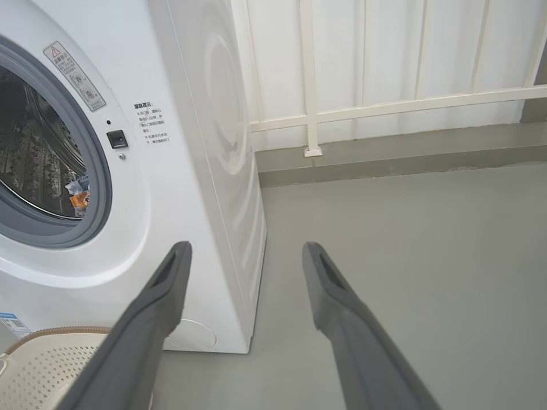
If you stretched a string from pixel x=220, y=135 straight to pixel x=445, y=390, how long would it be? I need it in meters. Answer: About 0.529 m, straight-line.
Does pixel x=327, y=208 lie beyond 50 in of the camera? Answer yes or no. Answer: no
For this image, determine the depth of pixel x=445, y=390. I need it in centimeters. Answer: 46.2 cm, roughly.
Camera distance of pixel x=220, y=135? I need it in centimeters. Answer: Its depth is about 41.2 cm.
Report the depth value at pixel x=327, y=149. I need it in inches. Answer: Around 45.7 in.
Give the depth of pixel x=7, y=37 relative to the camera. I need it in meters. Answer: 0.258 m.
